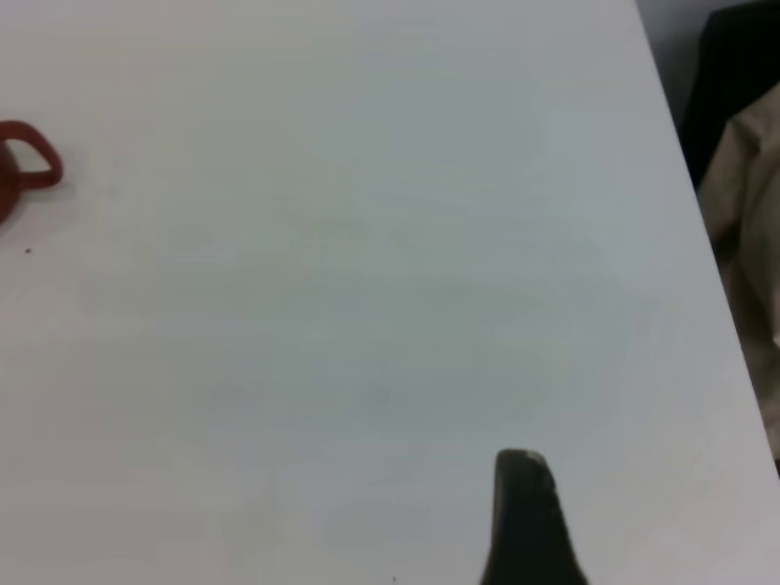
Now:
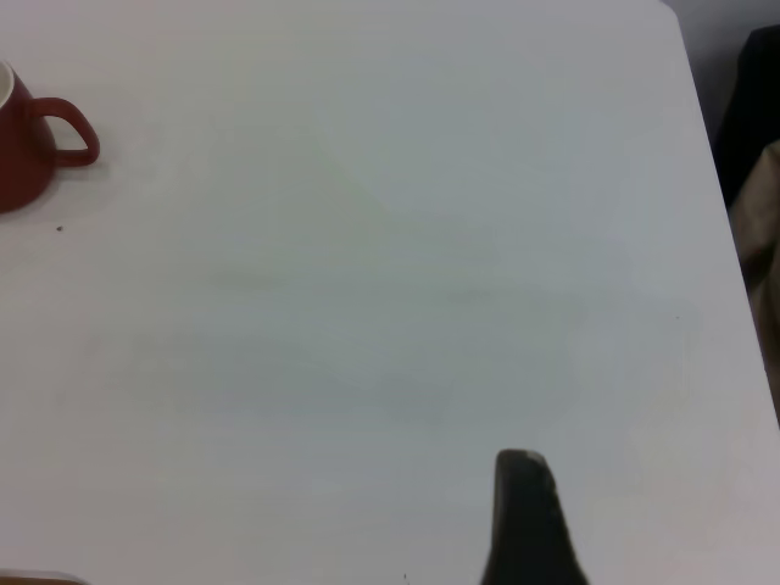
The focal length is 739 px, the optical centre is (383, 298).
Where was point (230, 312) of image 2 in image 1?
[207, 325]
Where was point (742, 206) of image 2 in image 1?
[710, 183]
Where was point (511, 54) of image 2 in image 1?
[473, 49]
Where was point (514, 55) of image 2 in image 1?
[476, 50]
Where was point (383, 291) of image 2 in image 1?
[359, 295]
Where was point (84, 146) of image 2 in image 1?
[48, 167]
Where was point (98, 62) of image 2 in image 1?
[57, 81]
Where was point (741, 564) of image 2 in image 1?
[729, 544]
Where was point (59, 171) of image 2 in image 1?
[23, 193]
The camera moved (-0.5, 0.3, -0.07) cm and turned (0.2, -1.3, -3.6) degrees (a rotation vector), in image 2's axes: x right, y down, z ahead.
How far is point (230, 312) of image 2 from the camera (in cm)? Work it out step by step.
Match in image 1: (207, 325)
Lens distortion: small
With the camera's turn undone = (207, 325) rotated by (-0.2, 1.3, 3.6) degrees = (223, 317)
Disparity in x = 223 - 230 = -7 px, too small to triangulate
Depth ≈ 48.7 cm
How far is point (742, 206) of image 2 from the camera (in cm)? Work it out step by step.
Match in image 1: (710, 183)
Lens distortion: small
With the camera's turn undone = (710, 183) rotated by (-0.2, 1.3, 3.6) degrees = (737, 206)
Disparity in x = 737 - 742 = -5 px, too small to triangulate
Depth ≈ 70.1 cm
